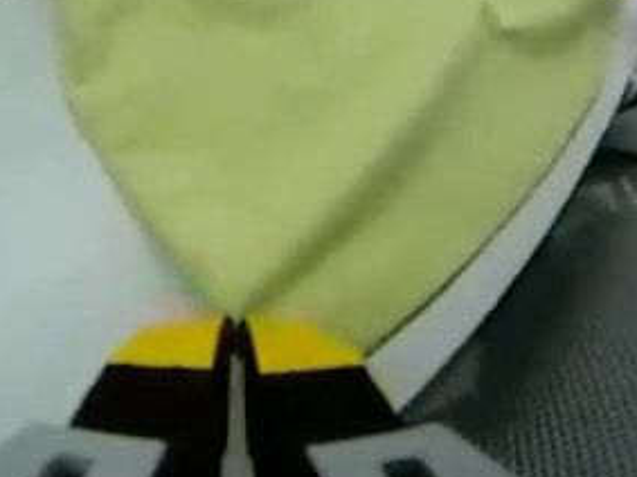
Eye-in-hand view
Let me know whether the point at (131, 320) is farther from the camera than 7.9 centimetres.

Yes.

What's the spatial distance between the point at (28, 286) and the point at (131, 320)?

About 3.6 centimetres.

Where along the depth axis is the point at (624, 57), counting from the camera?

About 28.4 centimetres.

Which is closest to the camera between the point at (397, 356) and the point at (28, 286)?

The point at (28, 286).

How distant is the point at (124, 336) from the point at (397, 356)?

About 9.1 centimetres.

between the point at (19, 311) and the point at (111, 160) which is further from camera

The point at (111, 160).

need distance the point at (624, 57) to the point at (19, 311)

About 39.1 centimetres.

